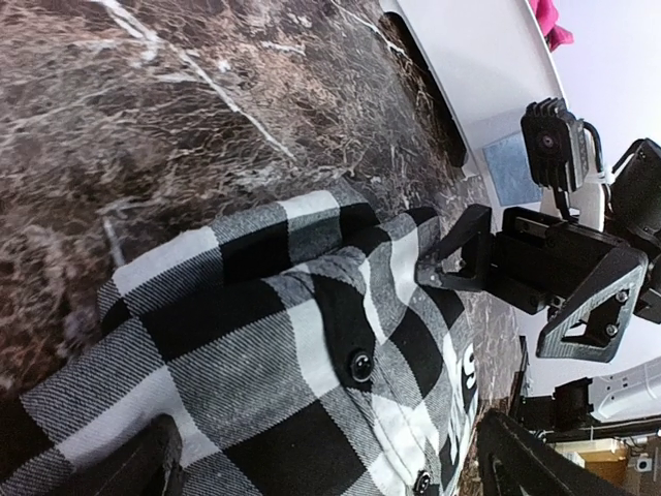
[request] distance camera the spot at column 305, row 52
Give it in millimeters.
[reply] 214 mm
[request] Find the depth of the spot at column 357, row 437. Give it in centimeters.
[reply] 12.3 cm
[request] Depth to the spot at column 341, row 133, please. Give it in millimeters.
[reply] 227 mm
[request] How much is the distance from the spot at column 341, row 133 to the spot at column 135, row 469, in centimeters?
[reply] 21.5 cm
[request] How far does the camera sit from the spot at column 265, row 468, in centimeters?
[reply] 10.0 cm
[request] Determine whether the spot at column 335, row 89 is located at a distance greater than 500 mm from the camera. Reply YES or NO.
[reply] NO
